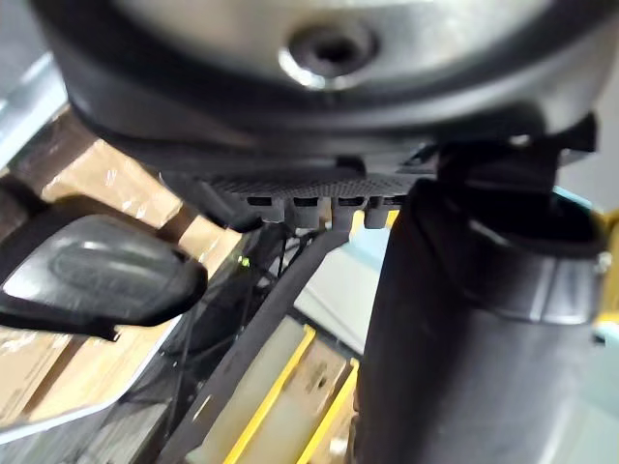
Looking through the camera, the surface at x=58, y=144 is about 0.266 meters away.
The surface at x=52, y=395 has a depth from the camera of 0.406 meters.
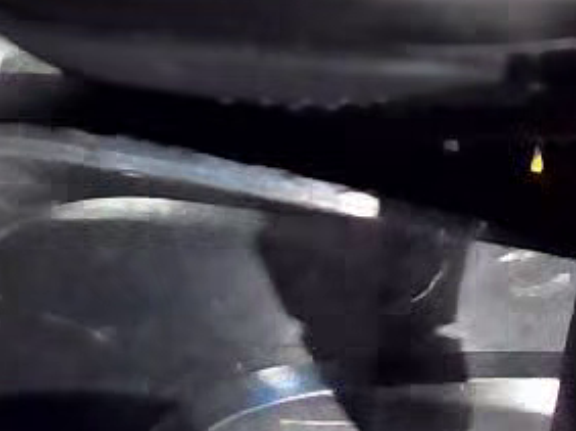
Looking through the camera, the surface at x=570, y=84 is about 0.059 meters away.
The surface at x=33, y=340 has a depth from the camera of 0.159 meters.
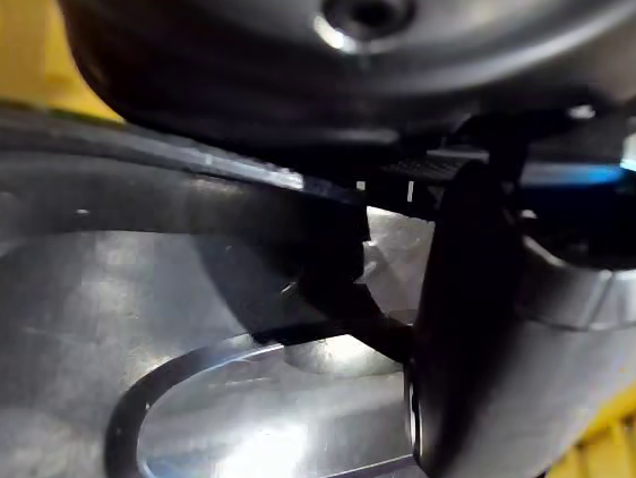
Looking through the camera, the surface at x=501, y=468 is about 0.059 meters away.
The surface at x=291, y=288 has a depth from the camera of 0.101 meters.
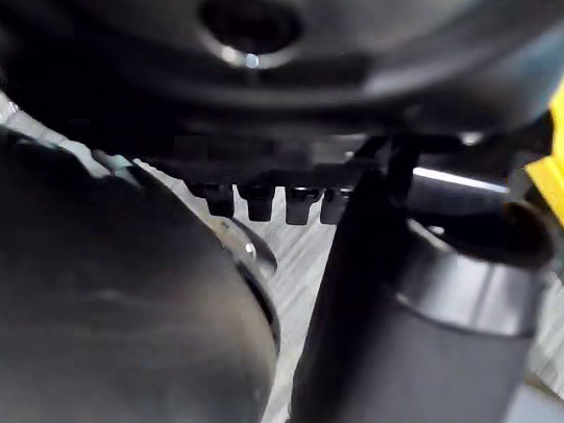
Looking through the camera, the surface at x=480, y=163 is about 0.048 meters away.
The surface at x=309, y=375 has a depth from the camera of 0.064 meters.
